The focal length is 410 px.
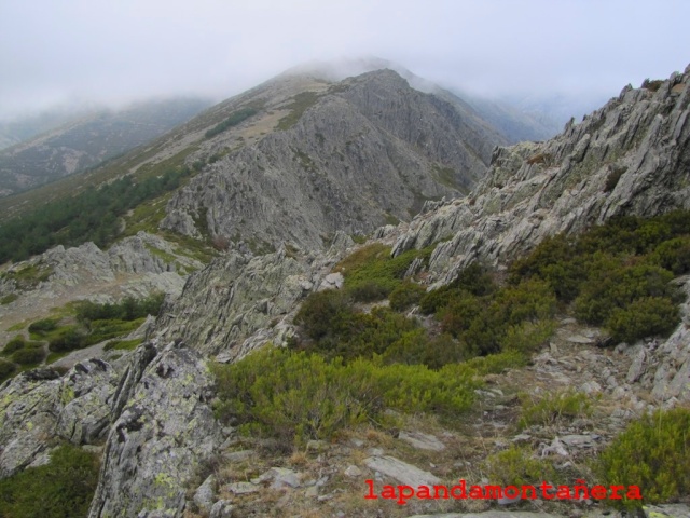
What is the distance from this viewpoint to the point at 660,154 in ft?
63.0

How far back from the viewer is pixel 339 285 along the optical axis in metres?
27.9

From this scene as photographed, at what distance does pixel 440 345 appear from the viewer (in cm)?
1391

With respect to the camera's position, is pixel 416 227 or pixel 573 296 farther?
pixel 416 227

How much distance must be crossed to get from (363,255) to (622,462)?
29702 mm

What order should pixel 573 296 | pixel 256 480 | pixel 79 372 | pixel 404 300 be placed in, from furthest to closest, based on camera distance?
pixel 404 300, pixel 573 296, pixel 79 372, pixel 256 480

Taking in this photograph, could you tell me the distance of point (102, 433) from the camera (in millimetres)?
10219

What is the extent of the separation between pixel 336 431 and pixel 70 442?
24.1ft

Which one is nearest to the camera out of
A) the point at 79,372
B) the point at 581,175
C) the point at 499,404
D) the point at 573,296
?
the point at 499,404

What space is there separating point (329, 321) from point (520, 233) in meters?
10.8

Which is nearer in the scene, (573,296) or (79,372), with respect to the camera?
(79,372)

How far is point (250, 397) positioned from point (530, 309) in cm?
1022

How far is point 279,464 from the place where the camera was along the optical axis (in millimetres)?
6848

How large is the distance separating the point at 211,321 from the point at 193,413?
101 feet

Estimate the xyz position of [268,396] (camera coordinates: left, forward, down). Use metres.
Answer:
(1.57, 8.45, 2.85)

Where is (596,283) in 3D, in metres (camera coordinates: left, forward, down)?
(-8.67, 14.05, 0.84)

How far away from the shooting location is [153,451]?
725 centimetres

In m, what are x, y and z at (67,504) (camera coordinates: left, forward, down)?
(5.44, 8.00, 4.81)

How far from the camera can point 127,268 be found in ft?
252

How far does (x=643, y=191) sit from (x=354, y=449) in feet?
61.8

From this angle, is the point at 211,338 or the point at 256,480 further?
the point at 211,338

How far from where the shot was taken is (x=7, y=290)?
215 ft

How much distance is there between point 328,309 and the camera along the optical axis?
19.9 metres
